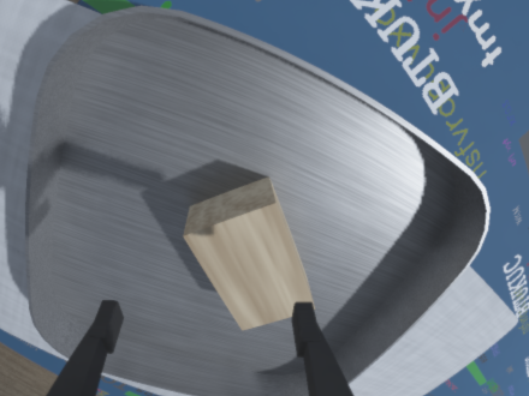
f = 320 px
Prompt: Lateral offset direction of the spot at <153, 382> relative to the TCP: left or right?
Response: left

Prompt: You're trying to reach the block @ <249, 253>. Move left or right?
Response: right

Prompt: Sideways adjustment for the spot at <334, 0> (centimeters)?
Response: right by 5.7 cm

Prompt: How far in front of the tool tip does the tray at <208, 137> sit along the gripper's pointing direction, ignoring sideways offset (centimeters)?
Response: 6.9 cm

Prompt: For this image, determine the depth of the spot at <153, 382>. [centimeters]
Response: 22.1 cm

